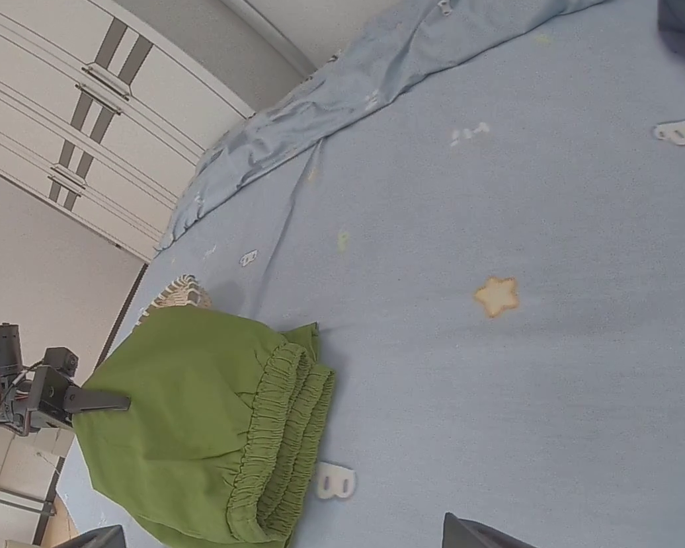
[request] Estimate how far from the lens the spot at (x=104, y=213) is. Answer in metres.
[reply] 1.93 metres
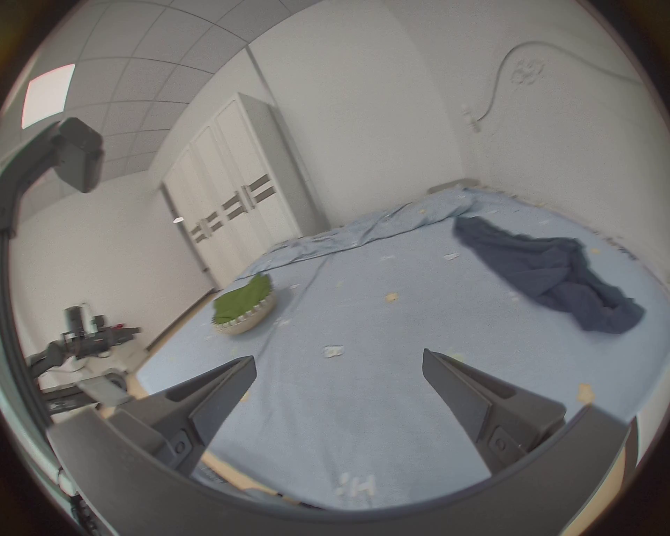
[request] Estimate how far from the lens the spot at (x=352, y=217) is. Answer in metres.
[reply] 1.93 metres
